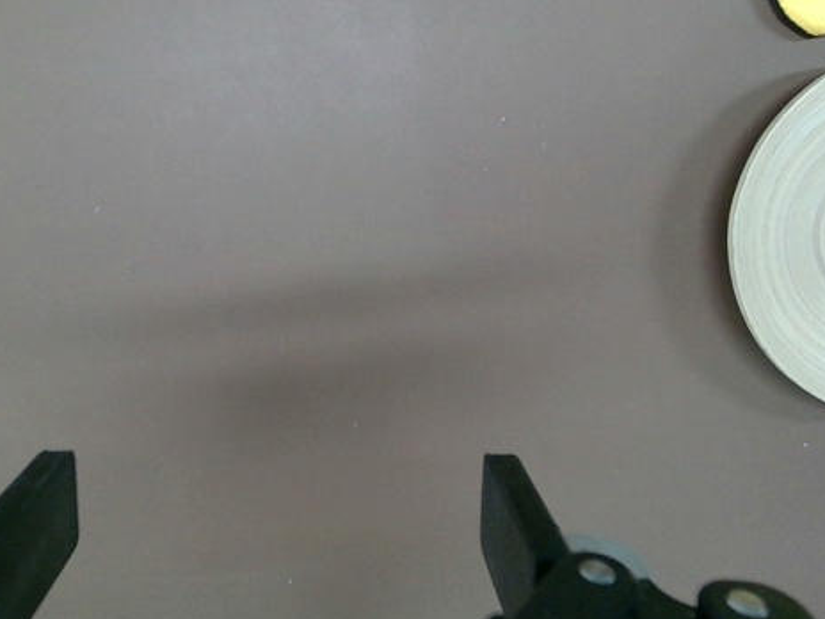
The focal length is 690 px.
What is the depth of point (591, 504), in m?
0.586
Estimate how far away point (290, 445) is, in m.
0.578
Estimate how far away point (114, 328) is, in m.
0.566
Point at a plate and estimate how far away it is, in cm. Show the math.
Pixel: (808, 233)
Edge pixels: (808, 88), (808, 390)
Span in the image = 390 - 88 = 302 px
Physical span ~ 24.7 cm
Distance from the camera = focal length * physical span / span in the image = 690 * 24.7 / 302 = 56.4 cm
